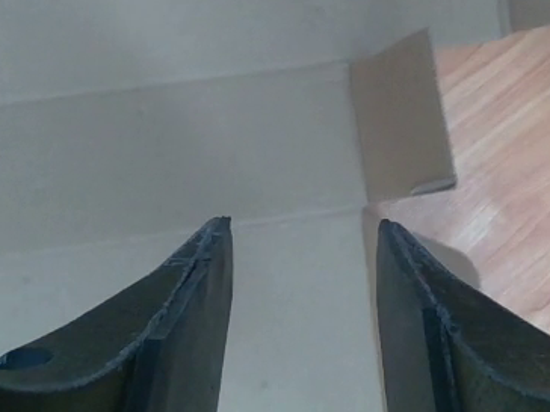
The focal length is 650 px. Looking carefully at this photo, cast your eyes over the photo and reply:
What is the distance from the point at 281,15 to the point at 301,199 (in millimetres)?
75

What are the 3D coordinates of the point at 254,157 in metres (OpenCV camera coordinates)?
(-0.008, -0.020, 0.266)

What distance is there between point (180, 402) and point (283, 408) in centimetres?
20.1

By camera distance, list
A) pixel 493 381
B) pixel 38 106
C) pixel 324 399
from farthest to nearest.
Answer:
1. pixel 324 399
2. pixel 38 106
3. pixel 493 381

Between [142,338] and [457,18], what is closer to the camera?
[142,338]

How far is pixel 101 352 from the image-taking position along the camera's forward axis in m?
0.078

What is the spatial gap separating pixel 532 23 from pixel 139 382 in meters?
0.246

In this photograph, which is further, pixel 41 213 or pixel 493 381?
pixel 41 213

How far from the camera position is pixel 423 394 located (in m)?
0.090

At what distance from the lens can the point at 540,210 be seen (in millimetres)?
274

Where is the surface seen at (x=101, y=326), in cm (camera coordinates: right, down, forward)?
(-2.3, 1.6, 8.8)

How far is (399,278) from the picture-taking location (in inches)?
4.43

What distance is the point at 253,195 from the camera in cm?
26.8

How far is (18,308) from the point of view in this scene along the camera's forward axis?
0.271 m

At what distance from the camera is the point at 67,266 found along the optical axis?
270 millimetres

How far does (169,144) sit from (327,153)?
2.50 inches

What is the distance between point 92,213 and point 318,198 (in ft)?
0.298

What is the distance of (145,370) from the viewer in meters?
0.073

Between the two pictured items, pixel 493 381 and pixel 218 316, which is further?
pixel 218 316

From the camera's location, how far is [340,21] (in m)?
0.260

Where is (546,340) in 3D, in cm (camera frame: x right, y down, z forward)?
(3.5, 1.7, 8.3)

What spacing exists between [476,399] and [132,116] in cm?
22.1

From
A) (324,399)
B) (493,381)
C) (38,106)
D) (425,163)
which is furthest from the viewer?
(324,399)
